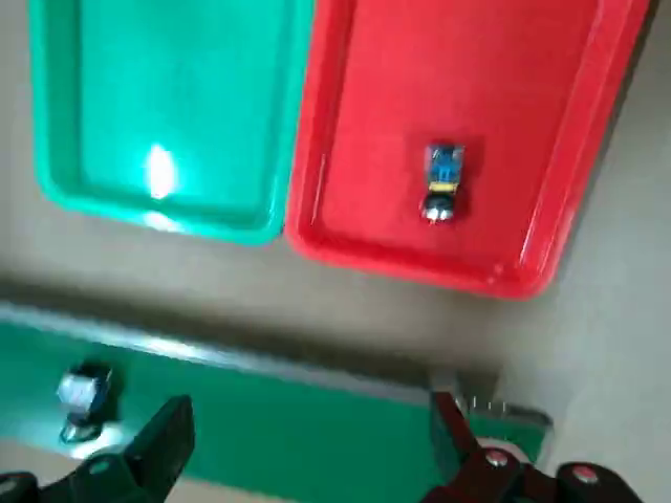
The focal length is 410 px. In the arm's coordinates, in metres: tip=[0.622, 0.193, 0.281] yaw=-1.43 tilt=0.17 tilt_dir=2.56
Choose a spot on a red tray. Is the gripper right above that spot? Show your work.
Red tray: at (511, 79)
Going straight down, the gripper lands at: (358, 244)
Error right in the image ≈ 0.139 m
Error up in the image ≈ 0.155 m
Image right, in the arm's axes = (cos(yaw), sin(yaw)) = (cos(-1.43), sin(-1.43)) = (0.140, -0.990)
Image up, in the arm's axes = (-sin(yaw), cos(yaw)) = (0.990, 0.140)
Move = error right · image right + error up · image up = 0.139 · (0.140, -0.990) + 0.155 · (0.990, 0.140) = (0.173, -0.116) m
Target = tip + move = (0.622, 0.193) + (0.173, -0.116) = (0.795, 0.077) m
Length of the move = √(0.173² + (-0.116)²) = 0.208 m
Lined up (within 0.02 m)? 0.208 ≥ 0.02, so no
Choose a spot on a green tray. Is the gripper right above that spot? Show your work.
Green tray: at (169, 99)
Going straight down, the gripper lands at: (358, 244)
Error right in the image ≈ -0.190 m
Error up in the image ≈ 0.146 m
Image right, in the arm's axes = (cos(yaw), sin(yaw)) = (cos(-1.43), sin(-1.43)) = (0.140, -0.990)
Image up, in the arm's axes = (-sin(yaw), cos(yaw)) = (0.990, 0.140)
Move = error right · image right + error up · image up = -0.190 · (0.140, -0.990) + 0.146 · (0.990, 0.140) = (0.118, 0.209) m
Target = tip + move = (0.622, 0.193) + (0.118, 0.209) = (0.740, 0.402) m
Length of the move = √(0.118² + 0.209²) = 0.240 m
Lined up (within 0.02 m)? 0.240 ≥ 0.02, so no
